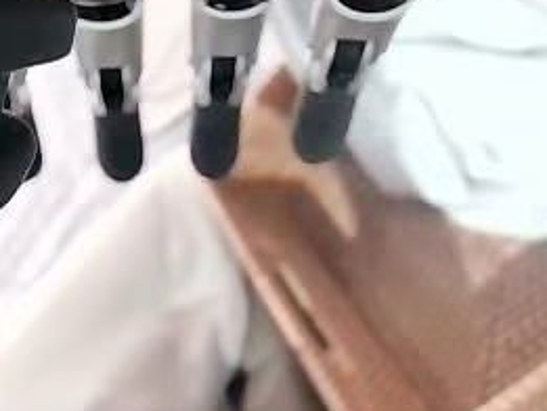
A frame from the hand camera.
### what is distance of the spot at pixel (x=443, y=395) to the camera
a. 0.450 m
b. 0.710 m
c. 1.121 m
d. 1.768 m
a. 0.450 m

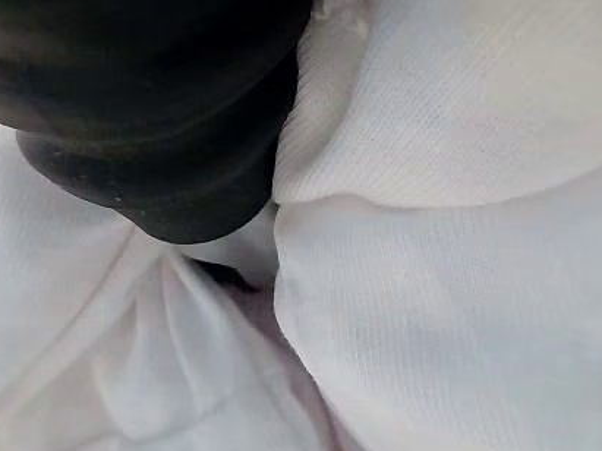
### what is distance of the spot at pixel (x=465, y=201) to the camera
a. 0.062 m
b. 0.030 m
a. 0.062 m

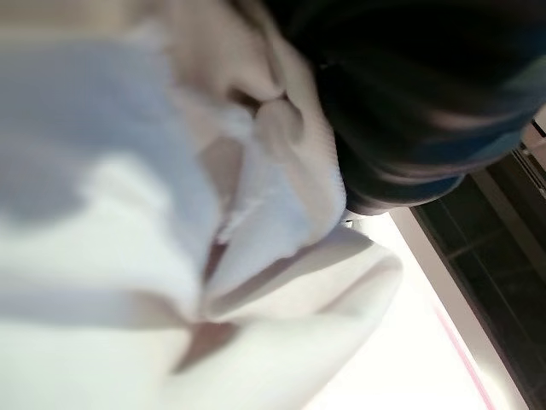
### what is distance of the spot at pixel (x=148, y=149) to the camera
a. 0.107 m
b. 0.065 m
b. 0.065 m

